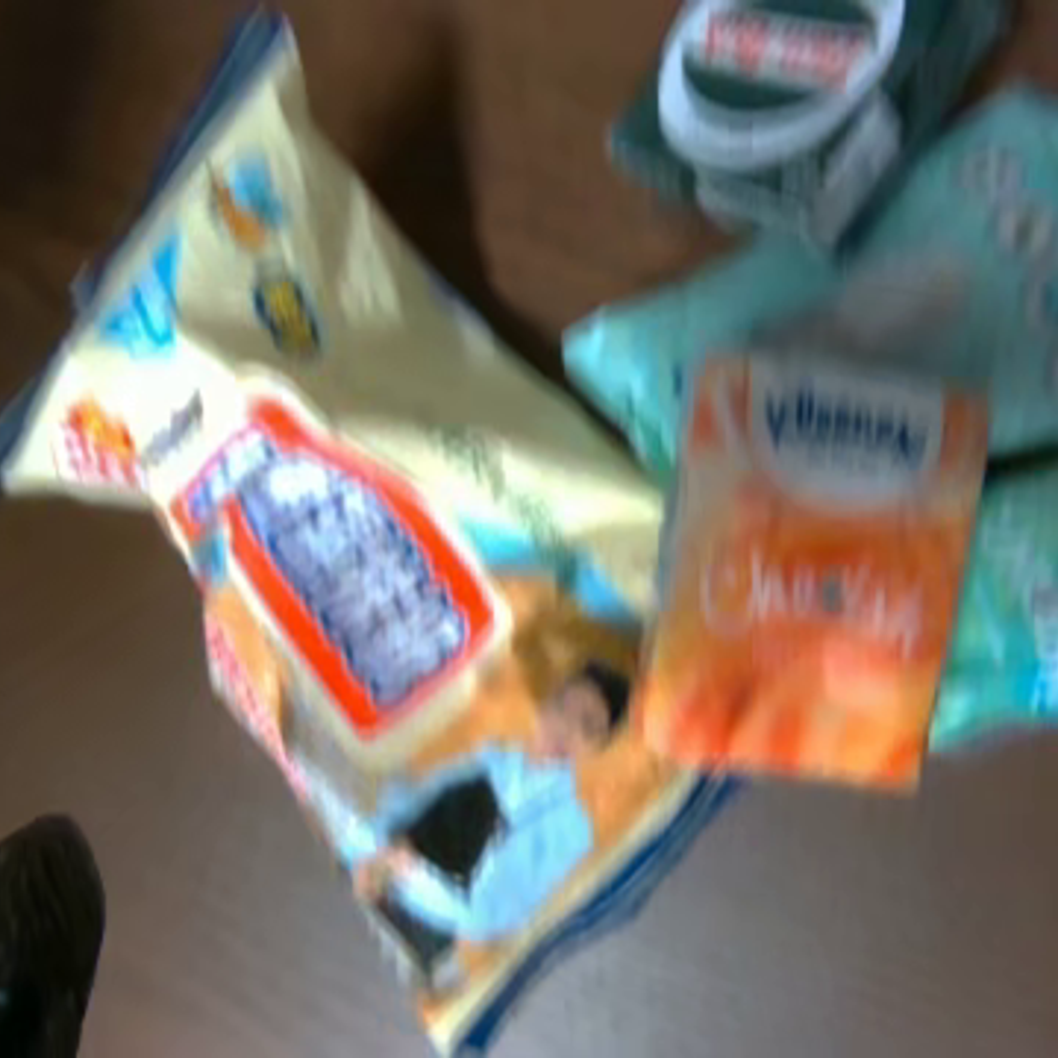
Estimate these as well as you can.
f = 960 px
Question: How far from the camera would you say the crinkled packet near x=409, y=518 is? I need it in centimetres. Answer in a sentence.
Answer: Relative to the camera, the crinkled packet near x=409, y=518 sits at a depth of 21.8 cm.

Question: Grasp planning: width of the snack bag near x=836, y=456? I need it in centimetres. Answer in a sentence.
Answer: The span of the snack bag near x=836, y=456 from edge to edge is 5.2 cm.

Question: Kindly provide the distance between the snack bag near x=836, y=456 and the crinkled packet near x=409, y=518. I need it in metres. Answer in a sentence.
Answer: A string stretched from the snack bag near x=836, y=456 to the crinkled packet near x=409, y=518 would measure 0.098 m.

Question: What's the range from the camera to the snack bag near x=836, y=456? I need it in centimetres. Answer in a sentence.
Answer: From where the picture was taken, the snack bag near x=836, y=456 is about 16.4 cm away.

